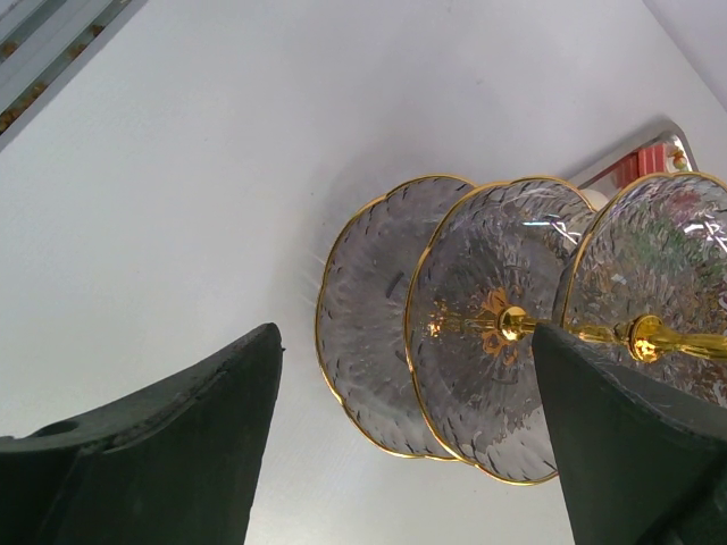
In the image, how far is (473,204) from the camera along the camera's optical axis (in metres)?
0.272

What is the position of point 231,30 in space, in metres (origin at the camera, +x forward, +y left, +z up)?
(0.389, 0.101, 0.188)

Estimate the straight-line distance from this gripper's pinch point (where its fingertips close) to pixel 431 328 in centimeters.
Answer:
13.0

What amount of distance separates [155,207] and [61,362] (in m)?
0.120

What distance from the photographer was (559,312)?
0.629ft

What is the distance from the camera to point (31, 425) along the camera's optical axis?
33.5cm

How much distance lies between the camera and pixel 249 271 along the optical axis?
38.6 cm

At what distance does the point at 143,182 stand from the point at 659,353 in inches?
13.57

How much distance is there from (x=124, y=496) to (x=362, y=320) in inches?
13.32

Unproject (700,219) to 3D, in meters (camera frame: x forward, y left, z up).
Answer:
(0.212, -0.158, 0.025)

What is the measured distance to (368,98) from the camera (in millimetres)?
425

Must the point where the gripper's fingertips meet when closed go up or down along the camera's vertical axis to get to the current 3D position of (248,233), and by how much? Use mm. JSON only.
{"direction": "up", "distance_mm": 49}

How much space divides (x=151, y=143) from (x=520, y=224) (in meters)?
0.267

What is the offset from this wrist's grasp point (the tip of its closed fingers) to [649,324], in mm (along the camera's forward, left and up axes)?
(62, -117, -5)

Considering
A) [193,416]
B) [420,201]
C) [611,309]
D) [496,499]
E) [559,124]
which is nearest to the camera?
[193,416]

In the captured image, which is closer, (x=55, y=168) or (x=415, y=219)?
(x=55, y=168)

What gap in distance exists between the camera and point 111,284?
35.4cm

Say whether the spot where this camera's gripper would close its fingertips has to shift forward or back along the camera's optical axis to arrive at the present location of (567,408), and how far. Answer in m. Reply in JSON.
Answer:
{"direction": "back", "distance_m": 0.036}

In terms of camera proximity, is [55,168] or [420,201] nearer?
[55,168]

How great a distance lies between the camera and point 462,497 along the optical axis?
444mm

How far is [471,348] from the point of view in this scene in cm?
27.6

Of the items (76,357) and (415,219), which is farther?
(415,219)

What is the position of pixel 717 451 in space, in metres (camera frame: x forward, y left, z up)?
(0.056, -0.044, -0.022)

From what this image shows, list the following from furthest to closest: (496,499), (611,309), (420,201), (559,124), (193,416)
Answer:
(559,124) → (496,499) → (420,201) → (611,309) → (193,416)

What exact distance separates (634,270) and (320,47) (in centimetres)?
32.0

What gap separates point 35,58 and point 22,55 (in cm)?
1.2

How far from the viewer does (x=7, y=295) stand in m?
0.334
